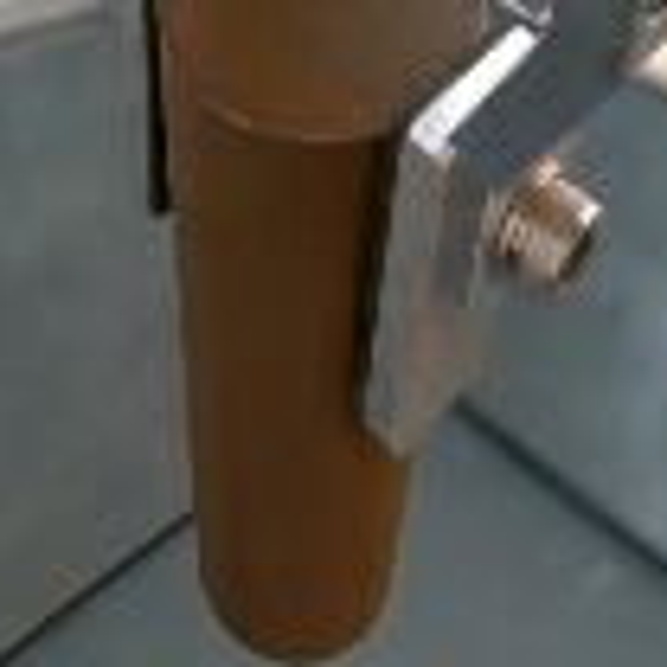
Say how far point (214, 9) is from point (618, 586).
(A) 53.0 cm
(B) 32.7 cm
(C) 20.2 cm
(A) 53.0 cm

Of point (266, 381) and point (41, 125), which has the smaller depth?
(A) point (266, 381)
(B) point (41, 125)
(A) point (266, 381)

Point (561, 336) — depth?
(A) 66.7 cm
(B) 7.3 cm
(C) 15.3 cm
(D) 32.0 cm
(A) 66.7 cm

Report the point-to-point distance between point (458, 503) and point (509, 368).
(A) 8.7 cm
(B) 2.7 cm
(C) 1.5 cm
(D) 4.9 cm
(A) 8.7 cm

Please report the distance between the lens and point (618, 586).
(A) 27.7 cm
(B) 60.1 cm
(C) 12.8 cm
(B) 60.1 cm

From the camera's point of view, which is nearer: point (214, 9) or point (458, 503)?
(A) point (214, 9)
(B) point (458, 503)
(A) point (214, 9)

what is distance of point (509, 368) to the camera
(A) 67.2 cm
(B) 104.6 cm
(A) 67.2 cm

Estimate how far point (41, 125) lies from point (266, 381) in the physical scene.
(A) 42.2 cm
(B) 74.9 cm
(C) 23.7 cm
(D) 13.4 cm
(A) 42.2 cm

